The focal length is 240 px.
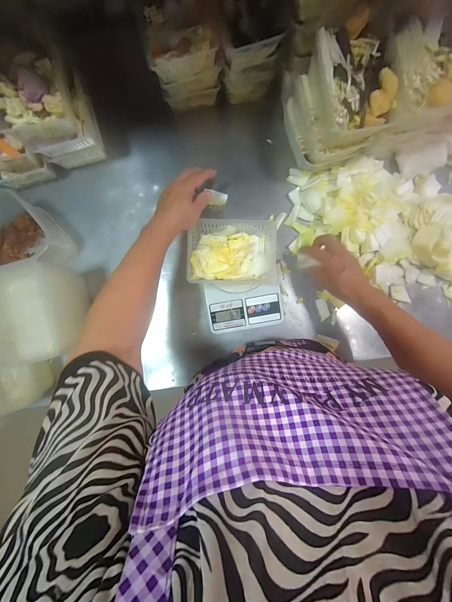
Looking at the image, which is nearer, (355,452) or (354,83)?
(355,452)

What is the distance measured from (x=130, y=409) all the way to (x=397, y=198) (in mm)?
574

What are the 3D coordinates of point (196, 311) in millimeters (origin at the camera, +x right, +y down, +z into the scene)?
(-63, 23, 520)

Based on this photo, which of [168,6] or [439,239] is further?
[439,239]

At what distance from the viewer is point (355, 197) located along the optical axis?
19.36 inches

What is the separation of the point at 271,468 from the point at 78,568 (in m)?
0.12

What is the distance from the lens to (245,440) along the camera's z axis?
176 mm

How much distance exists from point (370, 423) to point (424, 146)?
1.964ft

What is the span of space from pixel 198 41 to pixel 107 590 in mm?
585

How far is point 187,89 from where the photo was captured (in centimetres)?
46.8

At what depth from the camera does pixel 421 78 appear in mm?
359

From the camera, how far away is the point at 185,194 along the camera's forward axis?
15.72 inches

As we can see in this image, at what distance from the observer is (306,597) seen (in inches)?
4.70

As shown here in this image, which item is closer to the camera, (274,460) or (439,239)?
(274,460)

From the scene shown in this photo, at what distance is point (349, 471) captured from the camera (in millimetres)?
167

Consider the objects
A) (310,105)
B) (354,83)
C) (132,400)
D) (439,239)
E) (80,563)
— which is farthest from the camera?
(439,239)

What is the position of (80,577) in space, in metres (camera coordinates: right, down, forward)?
(-0.076, 0.144, 0.127)

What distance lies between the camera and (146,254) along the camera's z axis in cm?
33.7

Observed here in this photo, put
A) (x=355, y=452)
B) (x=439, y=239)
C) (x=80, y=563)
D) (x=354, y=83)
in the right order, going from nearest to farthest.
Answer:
(x=80, y=563) < (x=355, y=452) < (x=354, y=83) < (x=439, y=239)

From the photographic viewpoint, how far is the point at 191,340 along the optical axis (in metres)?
0.52

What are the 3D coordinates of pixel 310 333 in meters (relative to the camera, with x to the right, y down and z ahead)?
(0.178, 0.069, 0.514)

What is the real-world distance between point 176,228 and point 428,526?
15.91 inches

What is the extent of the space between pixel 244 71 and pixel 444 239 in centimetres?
49.4
